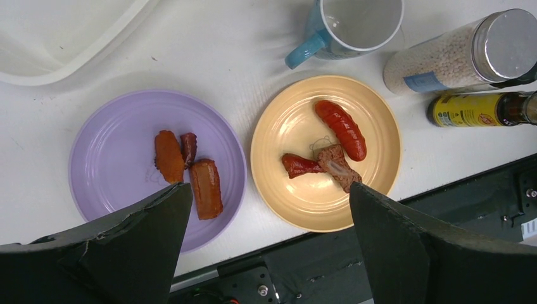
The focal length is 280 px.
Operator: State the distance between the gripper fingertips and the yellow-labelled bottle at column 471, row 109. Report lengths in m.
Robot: 0.297 m.
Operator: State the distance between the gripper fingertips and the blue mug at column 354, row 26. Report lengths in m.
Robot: 0.260 m.
